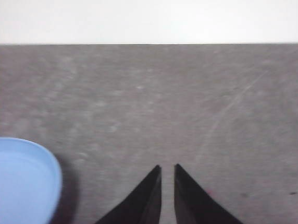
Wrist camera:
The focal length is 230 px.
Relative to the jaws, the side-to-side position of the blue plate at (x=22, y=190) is 6.1 inches to the left.
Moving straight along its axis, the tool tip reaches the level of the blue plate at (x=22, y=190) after 4.0 inches.
